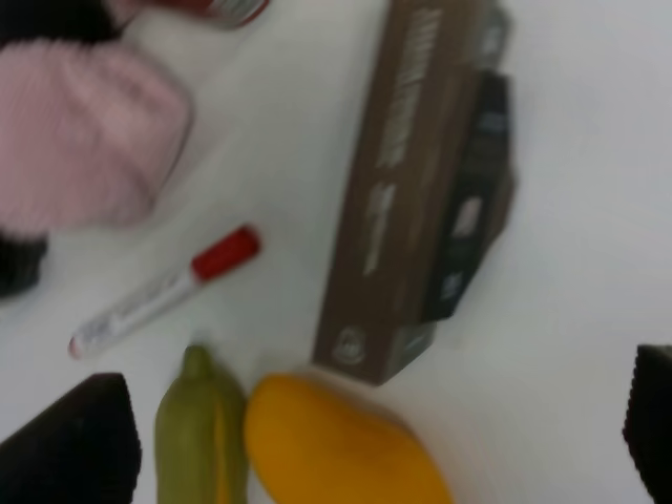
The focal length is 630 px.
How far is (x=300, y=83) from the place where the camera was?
1.061 ft

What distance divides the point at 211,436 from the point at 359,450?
3.49 inches

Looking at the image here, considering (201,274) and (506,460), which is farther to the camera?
(201,274)

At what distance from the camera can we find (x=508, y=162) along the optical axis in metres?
0.28

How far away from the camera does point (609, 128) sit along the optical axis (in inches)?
10.51

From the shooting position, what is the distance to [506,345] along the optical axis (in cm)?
29.4

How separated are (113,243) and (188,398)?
11.6 centimetres

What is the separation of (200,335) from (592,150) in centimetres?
22.9

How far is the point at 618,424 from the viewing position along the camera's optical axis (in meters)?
0.28

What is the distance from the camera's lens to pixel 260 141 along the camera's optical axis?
1.104 ft

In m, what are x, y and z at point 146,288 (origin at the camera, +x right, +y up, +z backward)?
(-0.109, -0.019, -0.370)

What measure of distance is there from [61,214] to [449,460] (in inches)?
8.76

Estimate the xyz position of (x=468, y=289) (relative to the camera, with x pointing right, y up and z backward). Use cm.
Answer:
(6.4, -1.6, -29.9)

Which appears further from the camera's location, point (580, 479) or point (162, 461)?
point (162, 461)

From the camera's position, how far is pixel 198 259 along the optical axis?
0.34 m

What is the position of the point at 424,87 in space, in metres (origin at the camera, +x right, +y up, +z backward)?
(0.033, 0.061, -0.229)

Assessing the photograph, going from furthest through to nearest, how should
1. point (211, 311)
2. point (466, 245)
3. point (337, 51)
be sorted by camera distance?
1. point (211, 311)
2. point (337, 51)
3. point (466, 245)

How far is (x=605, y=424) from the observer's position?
0.919 ft

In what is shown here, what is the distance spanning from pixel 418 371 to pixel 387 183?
11.5cm

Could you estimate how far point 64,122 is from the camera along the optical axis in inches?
11.78

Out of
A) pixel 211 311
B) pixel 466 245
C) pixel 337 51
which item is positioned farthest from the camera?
pixel 211 311

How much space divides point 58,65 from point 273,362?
0.18 metres

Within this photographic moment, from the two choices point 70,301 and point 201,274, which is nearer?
point 201,274
